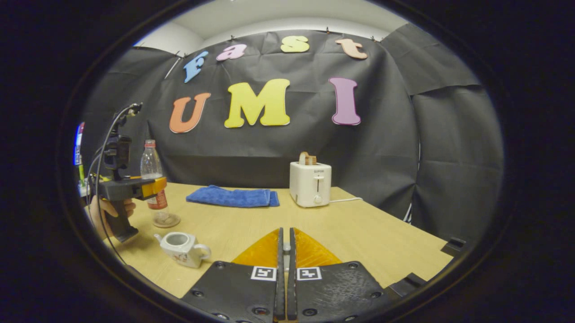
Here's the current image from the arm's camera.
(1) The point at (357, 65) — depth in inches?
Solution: 23.5
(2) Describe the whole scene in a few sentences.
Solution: A light wooden table holds several household items, including a toaster, a towel, a bottle and a small teapot. Dark cloth hangs behind it with colourful letters attached, and a hand holds a device on the left. The black and orange jaws of a gripper reach in from the bottom.
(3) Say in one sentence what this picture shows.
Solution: It shows a fisheye view of a gripper facing a tabletop with household objects, in front of a dark backdrop with colourful letters.
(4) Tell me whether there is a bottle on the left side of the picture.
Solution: Yes, there is a clear bottle on the left.
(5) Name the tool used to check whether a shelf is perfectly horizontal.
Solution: A spirit level
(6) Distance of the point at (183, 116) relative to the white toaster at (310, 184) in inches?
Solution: 35.2
